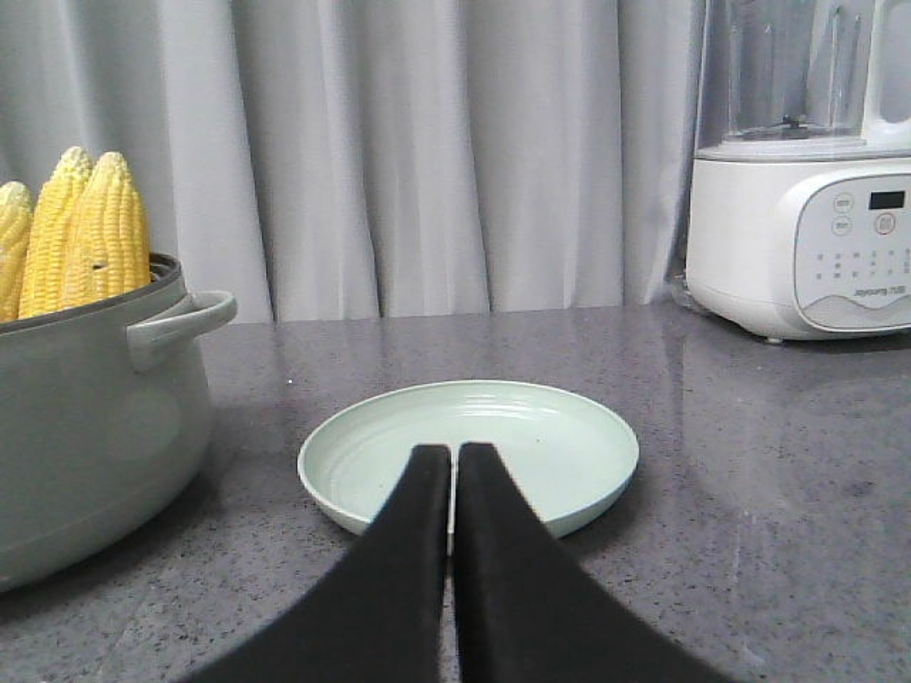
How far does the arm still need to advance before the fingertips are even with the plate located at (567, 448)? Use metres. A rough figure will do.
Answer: 0.28m
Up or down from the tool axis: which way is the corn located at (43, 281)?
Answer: down
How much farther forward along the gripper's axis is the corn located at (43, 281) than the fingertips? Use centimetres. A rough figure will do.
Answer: 31cm
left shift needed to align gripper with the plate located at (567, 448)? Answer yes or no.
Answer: no
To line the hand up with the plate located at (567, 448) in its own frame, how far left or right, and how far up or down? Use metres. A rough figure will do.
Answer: right by 0.07m; down by 0.16m
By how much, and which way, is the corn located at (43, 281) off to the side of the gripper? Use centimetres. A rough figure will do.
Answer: left by 24cm
